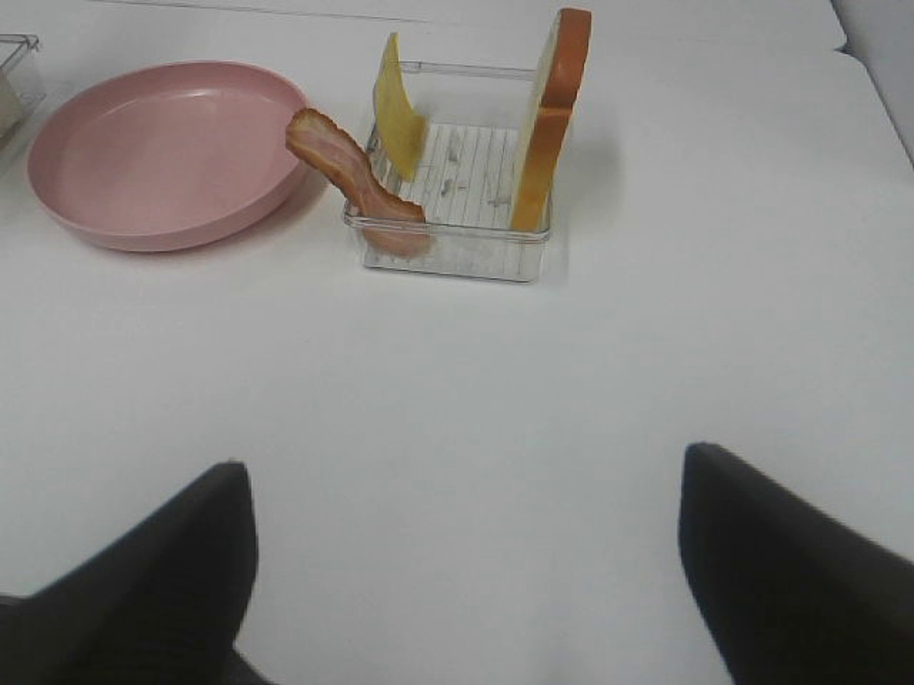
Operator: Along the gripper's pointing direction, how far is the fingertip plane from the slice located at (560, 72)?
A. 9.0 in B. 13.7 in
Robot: B
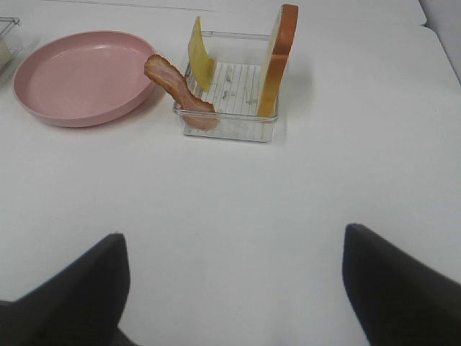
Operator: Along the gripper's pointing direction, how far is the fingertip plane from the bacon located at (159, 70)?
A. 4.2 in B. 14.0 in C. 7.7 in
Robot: B
